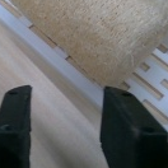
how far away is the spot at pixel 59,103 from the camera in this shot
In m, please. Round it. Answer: ~0.15 meters
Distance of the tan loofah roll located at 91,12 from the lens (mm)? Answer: ~126 millimeters
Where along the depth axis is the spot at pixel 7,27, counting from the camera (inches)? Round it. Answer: ~7 inches
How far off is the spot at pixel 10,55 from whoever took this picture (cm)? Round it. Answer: ~16 centimeters
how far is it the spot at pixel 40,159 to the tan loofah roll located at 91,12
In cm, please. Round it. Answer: ~7 centimeters
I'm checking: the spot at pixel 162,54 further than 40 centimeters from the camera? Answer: no
